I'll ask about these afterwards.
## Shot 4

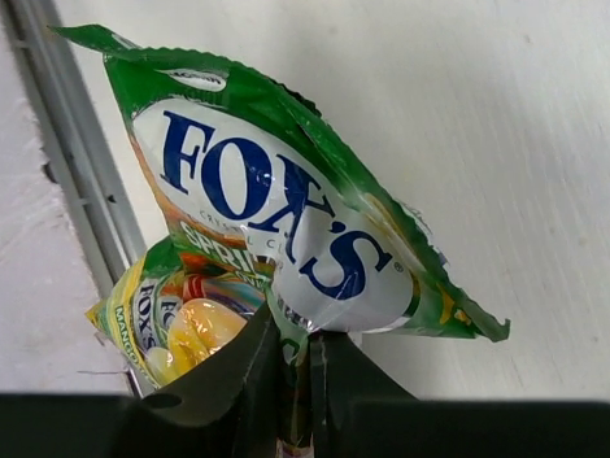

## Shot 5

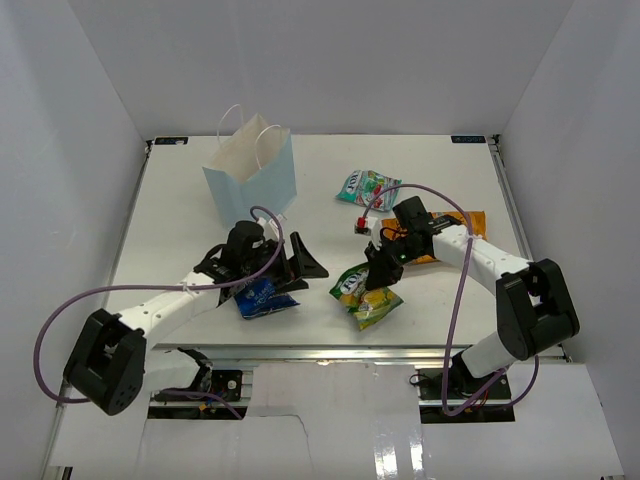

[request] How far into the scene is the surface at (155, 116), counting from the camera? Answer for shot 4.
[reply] Estimated at 5.2 inches.
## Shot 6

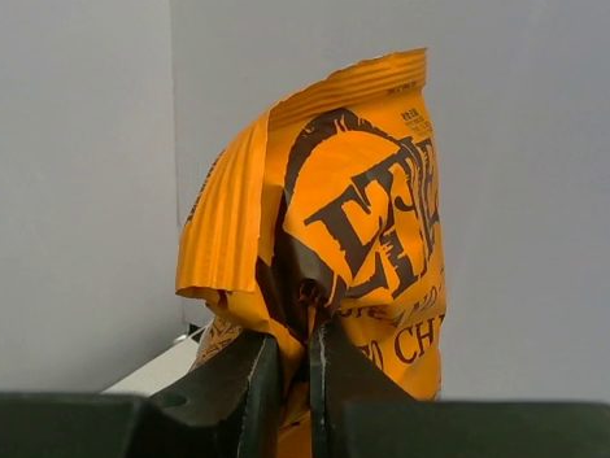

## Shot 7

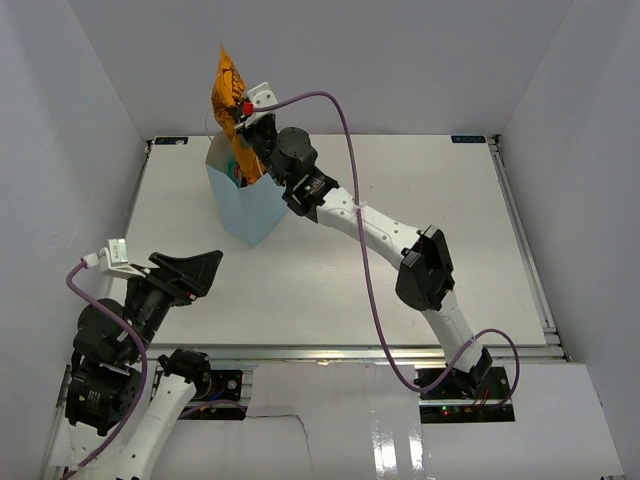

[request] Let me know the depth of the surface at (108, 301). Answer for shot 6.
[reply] Estimated at 25.6 inches.
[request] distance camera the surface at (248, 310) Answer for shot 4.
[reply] It's about 5.7 inches away.
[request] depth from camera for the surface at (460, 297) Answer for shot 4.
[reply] It's 4.6 inches away.
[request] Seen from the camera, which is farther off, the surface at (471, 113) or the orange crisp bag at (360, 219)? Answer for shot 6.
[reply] The surface at (471, 113) is the more distant one.
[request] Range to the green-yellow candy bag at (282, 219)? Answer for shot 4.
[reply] Estimated at 4.6 inches.
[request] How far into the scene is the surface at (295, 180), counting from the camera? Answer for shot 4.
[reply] Depth: 4.6 inches.
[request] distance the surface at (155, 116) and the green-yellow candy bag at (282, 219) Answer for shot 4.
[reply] Estimated: 1.8 inches.
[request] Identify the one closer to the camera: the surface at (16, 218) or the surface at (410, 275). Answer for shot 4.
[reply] I'd say the surface at (410, 275).
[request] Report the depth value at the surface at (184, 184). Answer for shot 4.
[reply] It's roughly 5.2 inches from the lens.
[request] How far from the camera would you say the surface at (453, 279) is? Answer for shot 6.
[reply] It's about 19.6 inches away.
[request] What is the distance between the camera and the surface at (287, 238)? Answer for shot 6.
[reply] The surface at (287, 238) sits about 4.5 inches away.
